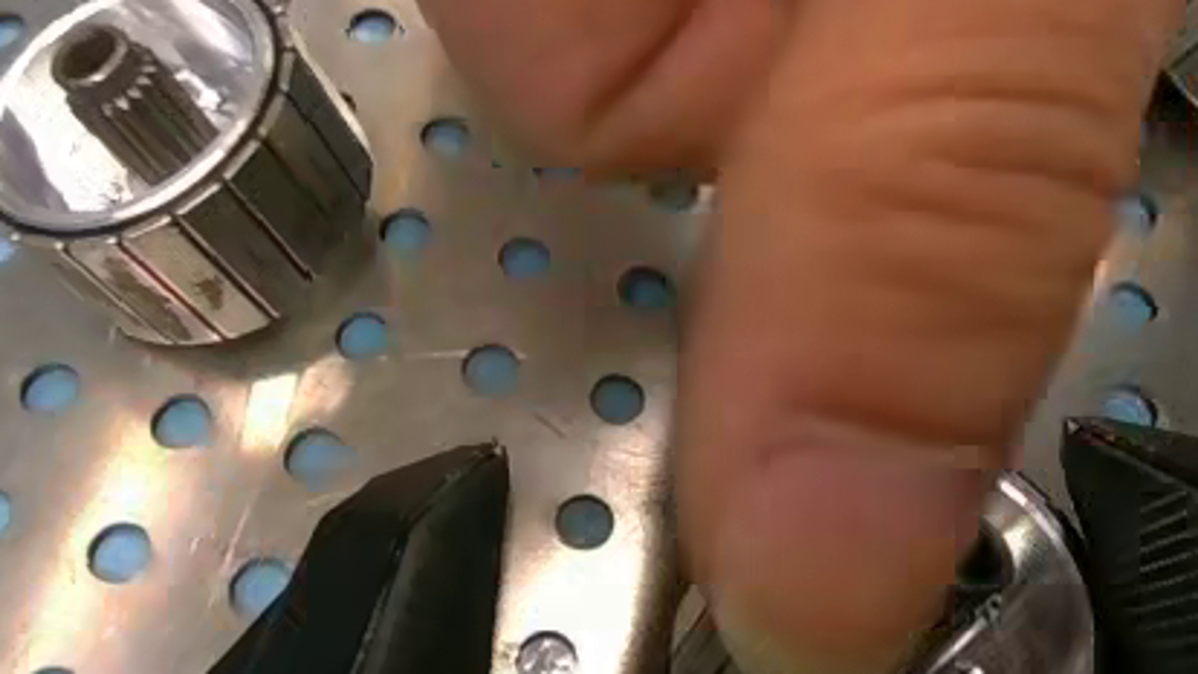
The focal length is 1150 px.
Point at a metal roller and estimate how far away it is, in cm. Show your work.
Pixel: (166, 146)
Opposite edges: (47, 29), (317, 269)
Size in pixels = sqrt((317 - 47)^2 + (269 - 29)^2) = 361 px
Actual size ≈ 3.9 cm
Distance = focal length * actual size / size in pixels = 1150 * 3.9 / 361 = 12.4 cm
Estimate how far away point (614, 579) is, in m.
0.118
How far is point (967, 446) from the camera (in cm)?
6.5
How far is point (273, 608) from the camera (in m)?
0.077
